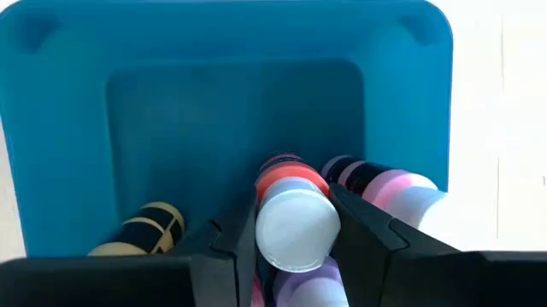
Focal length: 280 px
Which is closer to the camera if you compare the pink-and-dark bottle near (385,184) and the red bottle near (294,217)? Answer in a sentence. The red bottle sits closer.
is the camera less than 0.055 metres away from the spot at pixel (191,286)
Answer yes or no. Yes.
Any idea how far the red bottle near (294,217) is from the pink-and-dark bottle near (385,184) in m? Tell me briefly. approx 0.054 metres
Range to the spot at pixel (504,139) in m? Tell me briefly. Approximately 0.207 metres.
